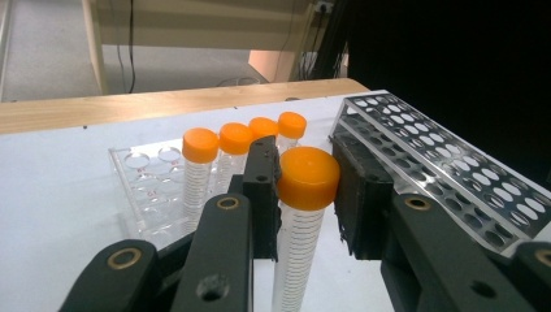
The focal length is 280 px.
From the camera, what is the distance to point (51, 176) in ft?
0.861

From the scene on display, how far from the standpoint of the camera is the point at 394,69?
4.228 feet

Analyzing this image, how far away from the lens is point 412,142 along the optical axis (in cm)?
32.8

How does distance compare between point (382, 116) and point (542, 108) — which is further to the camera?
point (542, 108)

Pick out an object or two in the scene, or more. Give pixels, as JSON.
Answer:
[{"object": "tube", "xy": [295, 254]}]

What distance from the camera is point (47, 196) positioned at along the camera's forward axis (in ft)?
0.804

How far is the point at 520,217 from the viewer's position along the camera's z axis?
26.0cm

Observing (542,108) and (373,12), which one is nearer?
(542,108)

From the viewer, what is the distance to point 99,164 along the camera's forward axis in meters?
0.287

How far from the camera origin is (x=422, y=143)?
328 mm

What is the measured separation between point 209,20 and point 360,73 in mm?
828

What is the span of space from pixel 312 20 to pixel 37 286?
5.999 feet

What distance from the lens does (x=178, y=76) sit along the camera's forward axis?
6.374 ft

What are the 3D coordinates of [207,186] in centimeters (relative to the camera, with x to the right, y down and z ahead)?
(-4.5, 2.0, 18.6)

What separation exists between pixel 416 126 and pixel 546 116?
82.5 cm

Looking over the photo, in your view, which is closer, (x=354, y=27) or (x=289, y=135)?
(x=289, y=135)

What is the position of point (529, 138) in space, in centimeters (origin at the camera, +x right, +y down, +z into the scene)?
(82.1, -5.8, 90.4)

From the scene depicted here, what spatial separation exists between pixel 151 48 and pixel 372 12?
1.687m
